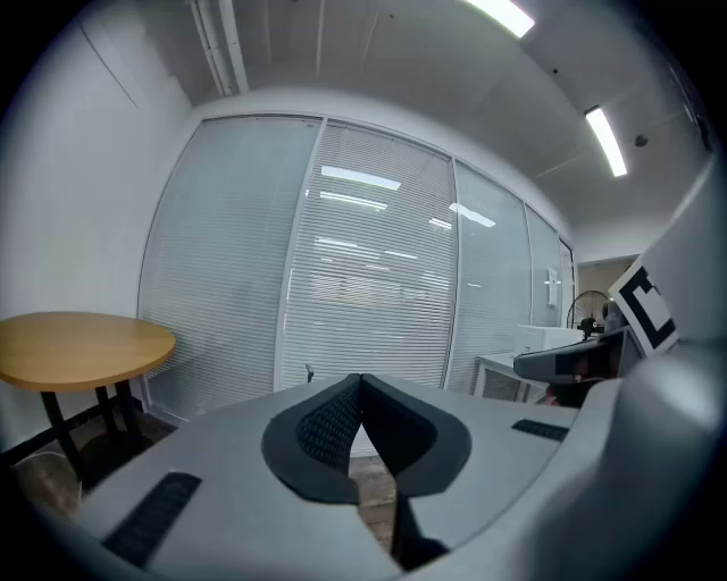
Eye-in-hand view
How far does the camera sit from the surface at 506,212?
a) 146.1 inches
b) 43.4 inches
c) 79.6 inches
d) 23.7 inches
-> b) 43.4 inches
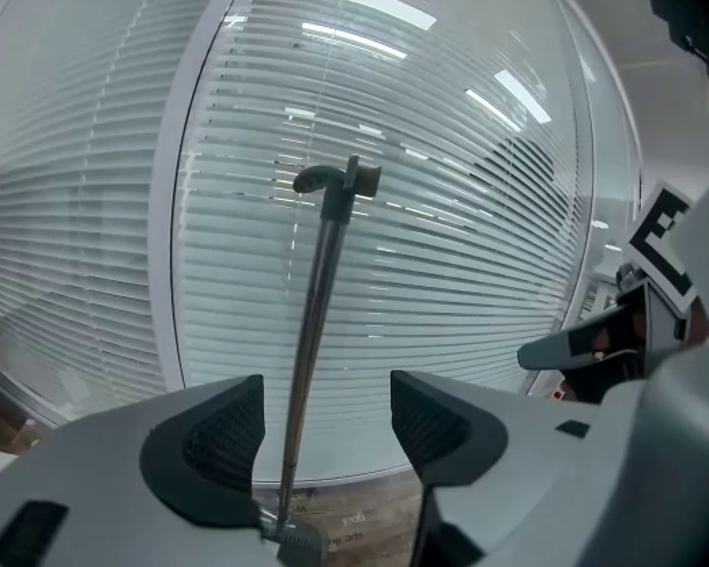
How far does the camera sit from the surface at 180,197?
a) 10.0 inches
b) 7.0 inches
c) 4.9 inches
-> b) 7.0 inches
